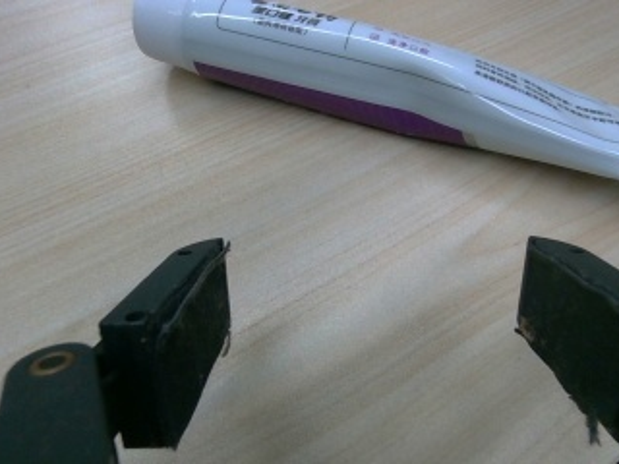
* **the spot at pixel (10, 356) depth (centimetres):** 12.2
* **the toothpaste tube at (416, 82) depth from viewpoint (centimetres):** 13.8
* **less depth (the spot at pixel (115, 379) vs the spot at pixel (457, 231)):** spot at pixel (115, 379)
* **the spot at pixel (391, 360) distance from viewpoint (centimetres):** 11.8
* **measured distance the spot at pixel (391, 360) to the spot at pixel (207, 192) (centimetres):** 8.1
